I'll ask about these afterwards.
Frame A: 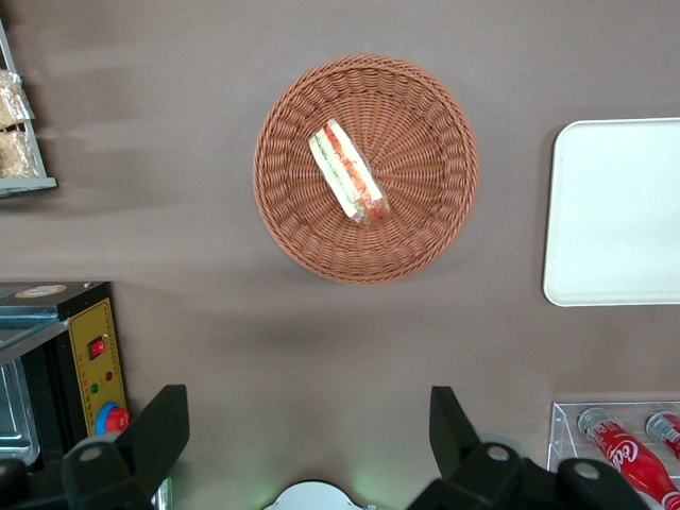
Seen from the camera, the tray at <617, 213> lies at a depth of 58.7 centimetres.
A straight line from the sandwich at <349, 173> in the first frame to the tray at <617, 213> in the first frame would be 40.1 centimetres long.
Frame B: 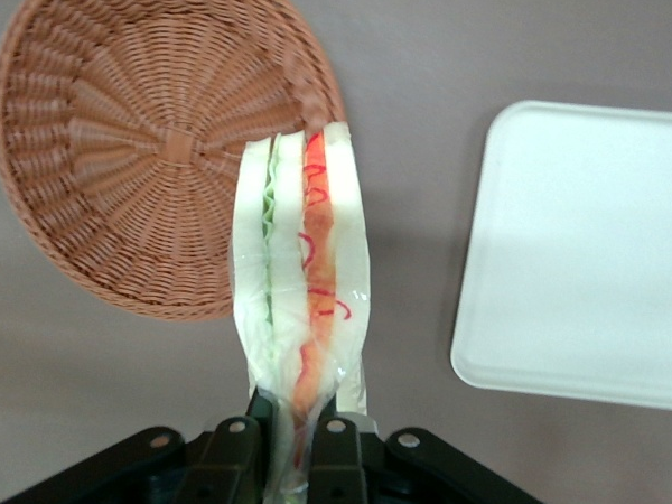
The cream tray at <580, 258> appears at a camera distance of 39.7 centimetres.
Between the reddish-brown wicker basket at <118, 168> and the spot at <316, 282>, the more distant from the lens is the reddish-brown wicker basket at <118, 168>.
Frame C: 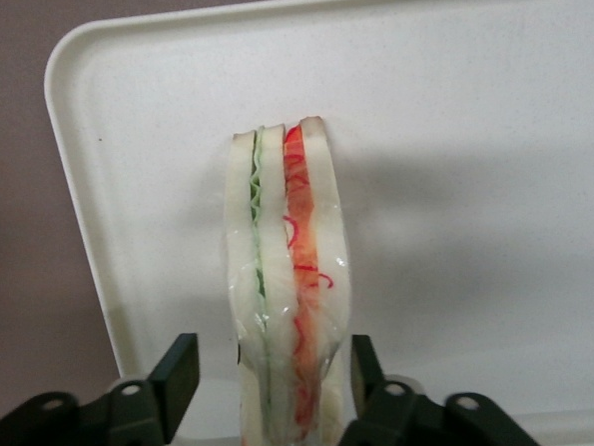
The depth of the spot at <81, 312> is 23.4 centimetres.
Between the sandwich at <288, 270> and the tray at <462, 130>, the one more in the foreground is the sandwich.
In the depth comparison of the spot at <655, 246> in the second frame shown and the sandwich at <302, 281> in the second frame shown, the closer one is the sandwich at <302, 281> in the second frame shown.
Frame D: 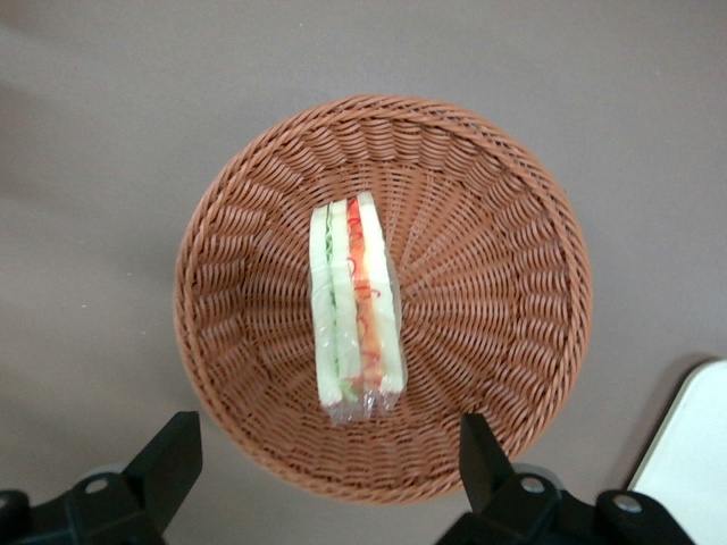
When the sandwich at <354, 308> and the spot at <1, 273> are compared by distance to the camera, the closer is the sandwich at <354, 308>.
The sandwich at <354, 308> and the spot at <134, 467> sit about 16.1 centimetres from each other.
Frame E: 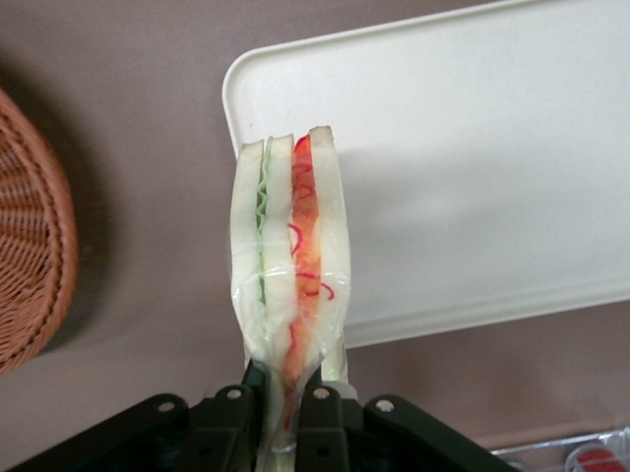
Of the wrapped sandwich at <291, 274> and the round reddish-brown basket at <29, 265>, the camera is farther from the round reddish-brown basket.
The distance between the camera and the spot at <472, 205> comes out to 33.1 centimetres.
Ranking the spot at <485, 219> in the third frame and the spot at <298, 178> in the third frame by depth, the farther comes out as the spot at <485, 219> in the third frame.
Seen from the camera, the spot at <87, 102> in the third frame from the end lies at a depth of 19.9 centimetres.
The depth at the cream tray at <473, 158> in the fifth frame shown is 31.9 centimetres.
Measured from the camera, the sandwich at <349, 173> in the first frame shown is 49.0 centimetres away.
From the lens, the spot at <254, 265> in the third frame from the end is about 15.6 centimetres away.
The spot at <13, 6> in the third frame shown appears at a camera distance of 19.0 centimetres.
